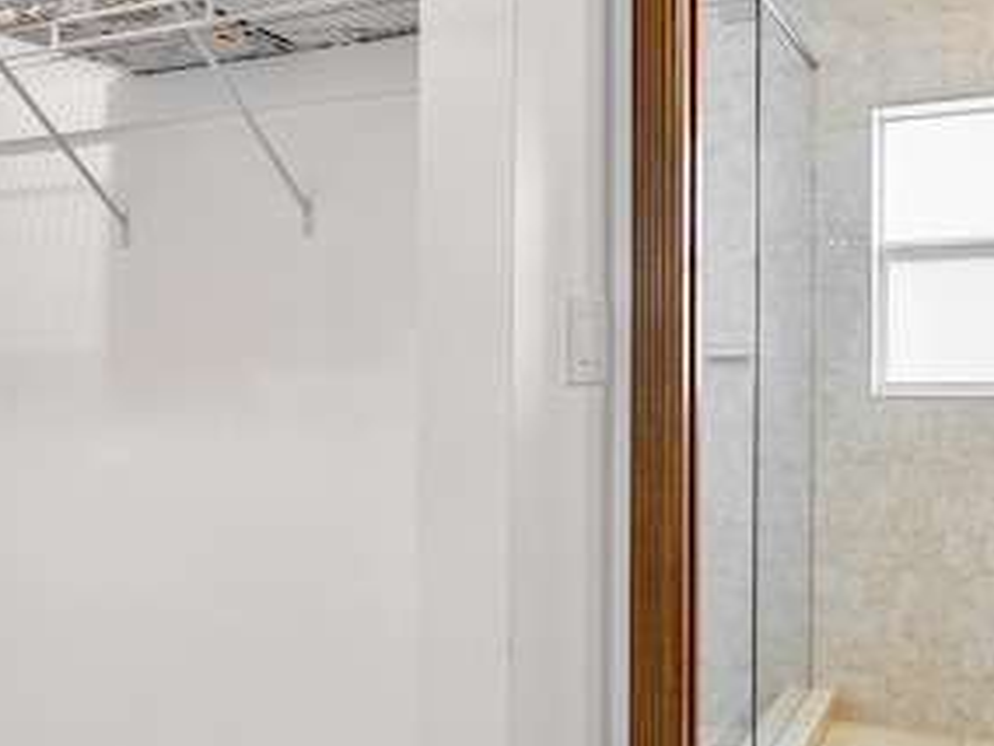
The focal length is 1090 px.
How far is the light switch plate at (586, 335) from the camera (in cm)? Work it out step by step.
Edges: (589, 296), (588, 387)
Actual span ~ 12.4 cm
Span in the image = sqrt((589 - 588)**2 + (387 - 296)**2) = 91 px
Depth = focal length * actual span / span in the image = 1090 * 12.4 / 91 = 148.5 cm
